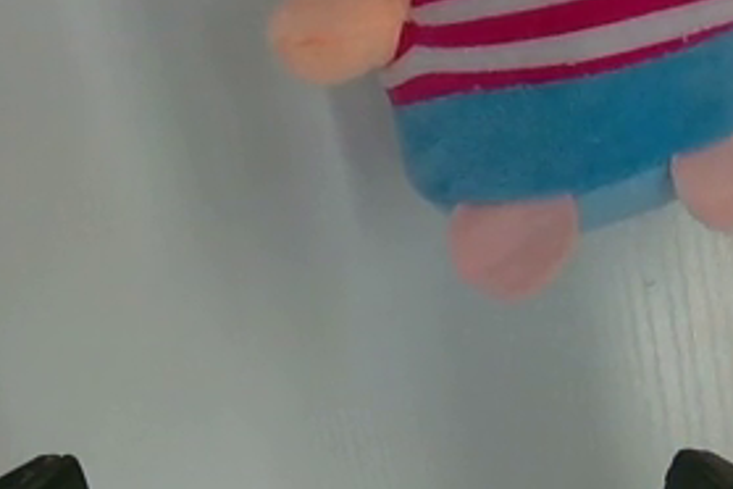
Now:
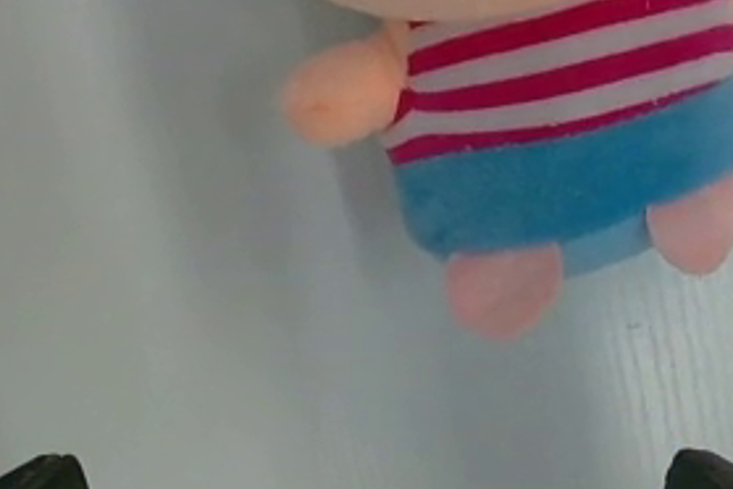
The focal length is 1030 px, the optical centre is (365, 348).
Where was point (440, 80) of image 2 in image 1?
[446, 11]
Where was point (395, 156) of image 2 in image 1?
[396, 97]
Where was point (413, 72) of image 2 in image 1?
[417, 2]
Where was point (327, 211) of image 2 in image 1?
[322, 156]
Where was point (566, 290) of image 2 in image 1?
[578, 244]
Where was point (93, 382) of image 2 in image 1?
[74, 336]
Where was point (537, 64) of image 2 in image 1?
out of view
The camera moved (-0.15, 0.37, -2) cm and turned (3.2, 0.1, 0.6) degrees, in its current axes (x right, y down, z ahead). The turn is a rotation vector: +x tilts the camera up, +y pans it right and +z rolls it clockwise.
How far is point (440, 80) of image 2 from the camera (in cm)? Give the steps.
In image 1: (446, 11)
Lens distortion: small
With the camera's turn undone = (446, 11) rotated by (-3.2, -0.1, -0.6) degrees = (440, 73)
Parallax in y = 73 - 80 = -7 px, too small to triangulate
Estimated depth ≈ 23.5 cm
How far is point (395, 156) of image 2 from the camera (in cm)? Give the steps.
In image 1: (396, 97)
Lens distortion: small
With the camera's turn undone = (396, 97) rotated by (-3.2, -0.1, -0.6) degrees = (392, 157)
Parallax in x = 392 - 395 = -3 px, too small to triangulate
Estimated depth ≈ 25.6 cm
